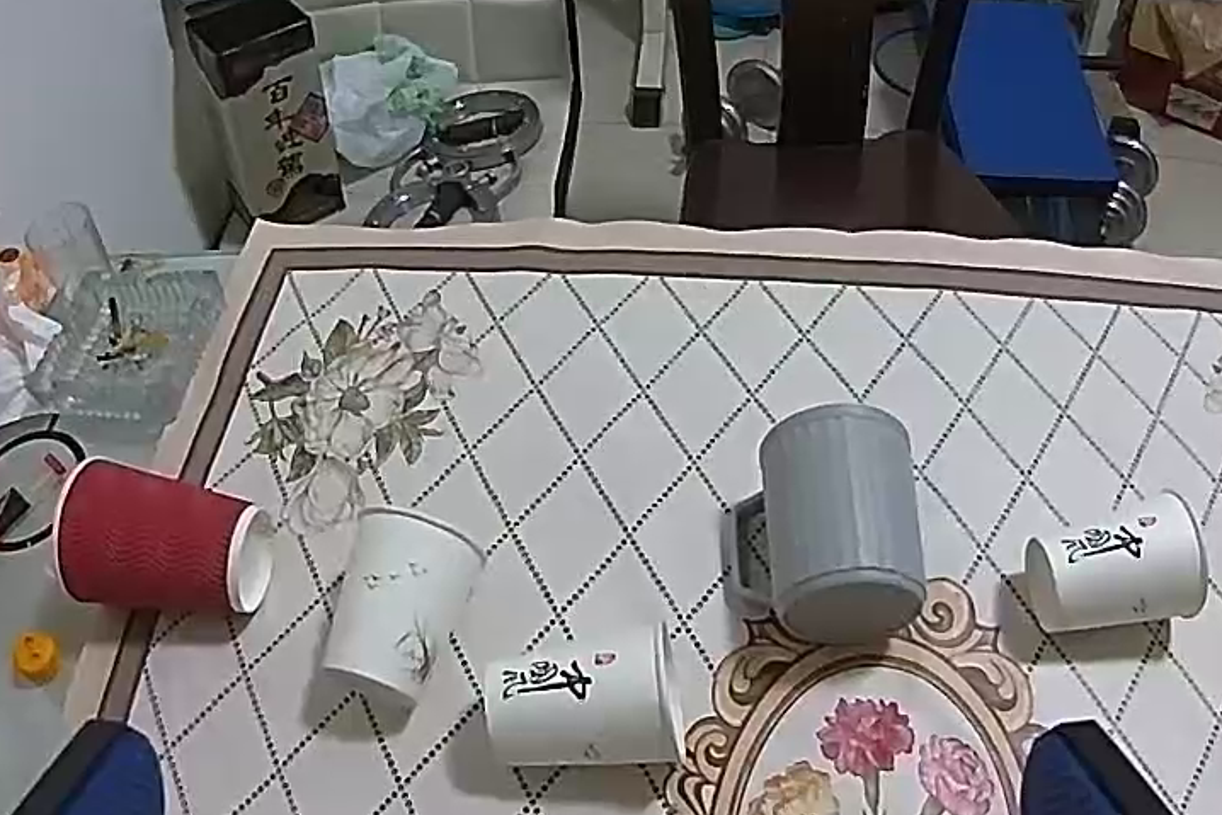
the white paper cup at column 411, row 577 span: 9.4 centimeters.
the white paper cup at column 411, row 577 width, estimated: 6.4 centimeters.
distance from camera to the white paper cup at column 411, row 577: 52.7 centimeters.
